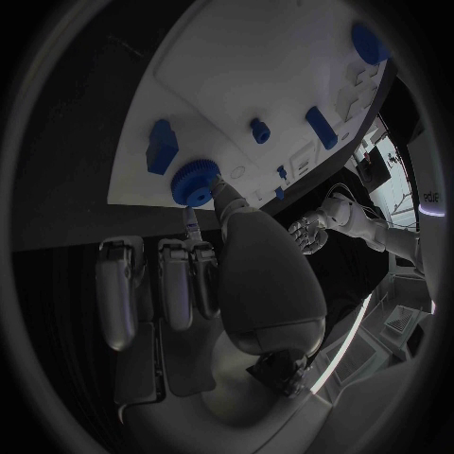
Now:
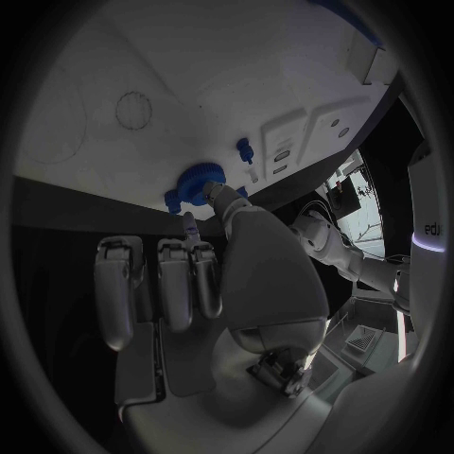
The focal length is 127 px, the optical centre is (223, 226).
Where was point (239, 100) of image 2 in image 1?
[279, 155]
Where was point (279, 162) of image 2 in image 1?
[302, 168]
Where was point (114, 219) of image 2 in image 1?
[201, 223]
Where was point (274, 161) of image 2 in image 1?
[299, 169]
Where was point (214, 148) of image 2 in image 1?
[266, 175]
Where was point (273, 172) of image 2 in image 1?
[299, 174]
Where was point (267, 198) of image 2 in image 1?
[299, 187]
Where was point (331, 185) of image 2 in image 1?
[359, 158]
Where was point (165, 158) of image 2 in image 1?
[243, 185]
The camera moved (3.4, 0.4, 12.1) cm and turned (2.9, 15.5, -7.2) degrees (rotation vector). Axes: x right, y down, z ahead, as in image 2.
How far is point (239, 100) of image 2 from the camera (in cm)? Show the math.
Same point in image 1: (279, 155)
Lens distortion: too large to triangulate
Depth by eye ≈ 7.8 cm
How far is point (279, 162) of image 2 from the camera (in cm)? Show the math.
Same point in image 1: (302, 168)
Lens distortion: too large to triangulate
Depth by eye ≈ 17.1 cm
